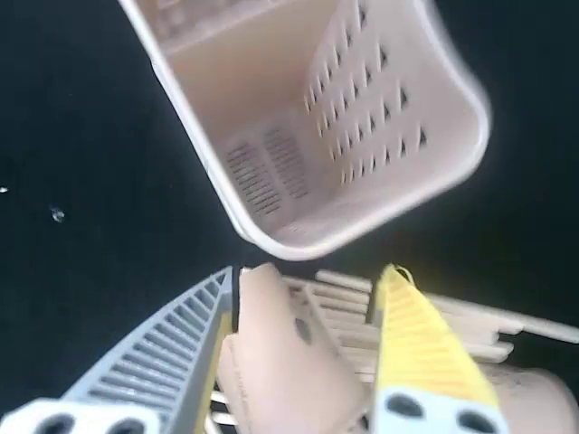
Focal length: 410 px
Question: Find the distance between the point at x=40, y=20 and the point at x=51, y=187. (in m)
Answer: Approximately 0.103 m

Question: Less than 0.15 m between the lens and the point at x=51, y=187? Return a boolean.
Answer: False

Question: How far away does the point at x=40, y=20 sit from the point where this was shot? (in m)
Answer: Approximately 0.251 m

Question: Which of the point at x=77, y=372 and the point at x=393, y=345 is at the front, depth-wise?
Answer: The point at x=393, y=345

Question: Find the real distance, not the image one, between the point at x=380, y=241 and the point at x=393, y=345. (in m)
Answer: Approximately 0.178 m

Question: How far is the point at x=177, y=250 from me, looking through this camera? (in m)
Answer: Approximately 0.255 m

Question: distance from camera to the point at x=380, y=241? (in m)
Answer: Approximately 0.267 m

